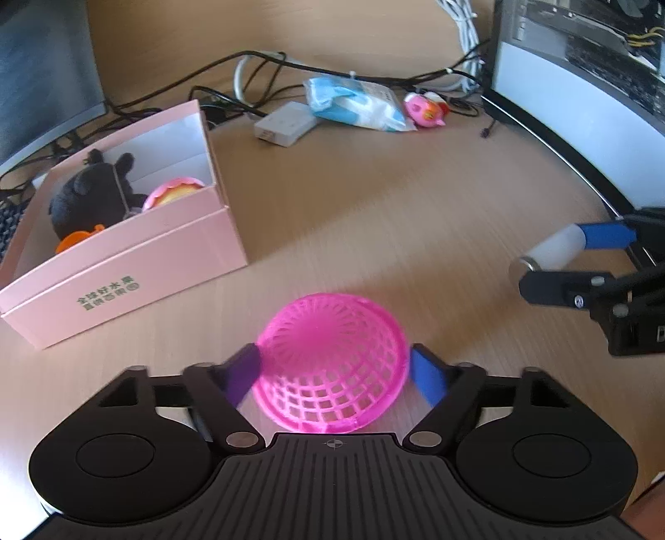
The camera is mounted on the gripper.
**between the white plug block at x=284, y=124 and the pink basket at x=332, y=365 which is further from camera
Answer in a sentence.**
Of the white plug block at x=284, y=124 and the pink basket at x=332, y=365, the one sitting further away is the white plug block.

**between the box at x=124, y=232 and the glossy pink toy at x=426, y=109 which is further from camera
Answer in a sentence.**
Of the box at x=124, y=232 and the glossy pink toy at x=426, y=109, the one sitting further away is the glossy pink toy.

**between the black plush at x=88, y=195 and the crinkly blue-white pack at x=357, y=104 which is further from camera
Answer in a sentence.**
Of the black plush at x=88, y=195 and the crinkly blue-white pack at x=357, y=104, the one sitting further away is the crinkly blue-white pack.

